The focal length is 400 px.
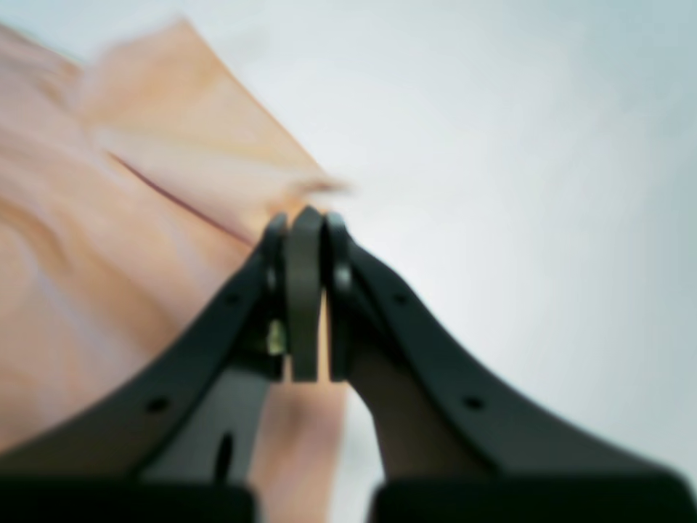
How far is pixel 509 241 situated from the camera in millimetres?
271

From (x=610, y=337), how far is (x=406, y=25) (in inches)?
9.87

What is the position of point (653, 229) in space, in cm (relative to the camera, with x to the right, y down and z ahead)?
(20.6, -2.2, 28.5)

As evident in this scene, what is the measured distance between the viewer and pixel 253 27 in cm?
26.9

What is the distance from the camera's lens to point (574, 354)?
10.45 inches

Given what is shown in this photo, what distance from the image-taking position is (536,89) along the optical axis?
11.41 inches

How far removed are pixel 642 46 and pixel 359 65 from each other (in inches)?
8.26

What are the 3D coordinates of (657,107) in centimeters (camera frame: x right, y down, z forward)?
(21.9, -10.9, 29.9)

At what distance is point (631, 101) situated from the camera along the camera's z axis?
0.297m

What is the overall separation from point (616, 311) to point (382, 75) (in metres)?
0.221

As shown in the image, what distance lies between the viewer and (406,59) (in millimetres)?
281

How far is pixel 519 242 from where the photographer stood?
27.2 centimetres

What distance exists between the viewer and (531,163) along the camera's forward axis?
0.281 meters

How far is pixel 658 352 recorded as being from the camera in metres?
0.272

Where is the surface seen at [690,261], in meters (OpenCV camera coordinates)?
(0.229, 0.000, 0.284)

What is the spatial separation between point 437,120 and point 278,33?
0.124 metres

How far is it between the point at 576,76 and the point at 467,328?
0.649ft

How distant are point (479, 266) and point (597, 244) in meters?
0.083
